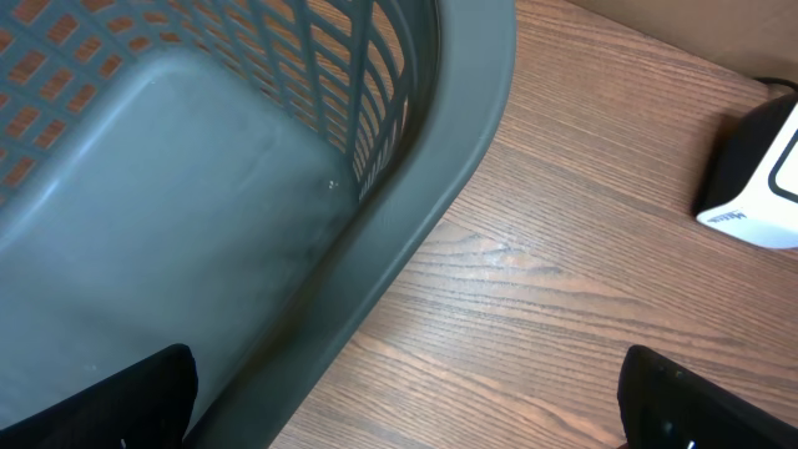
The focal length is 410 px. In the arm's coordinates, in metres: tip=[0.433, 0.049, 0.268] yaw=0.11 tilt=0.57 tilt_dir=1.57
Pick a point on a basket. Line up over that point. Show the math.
Basket: at (410, 237)
Going straight down, the gripper lands at: (376, 297)
Offset right in the picture ~ 0.001 m
Offset up in the picture ~ 0.029 m
Picture right, in the arm's axes = (cos(yaw), sin(yaw)) = (cos(0.11), sin(0.11)) = (0.994, 0.110)
Picture up, in the arm's axes = (-sin(yaw), cos(yaw)) = (-0.110, 0.994)
Move = offset right * picture right + offset up * picture up = 0.001 * (0.994, 0.110) + 0.029 * (-0.110, 0.994) = (-0.002, 0.029) m
Target = tip + move = (0.433, 0.049) + (-0.002, 0.029) = (0.431, 0.078) m
Length of the move = sqrt((-0.002)**2 + 0.029**2) = 0.029 m
Lined up already (within 0.02 m)? 0.029 >= 0.02, so no
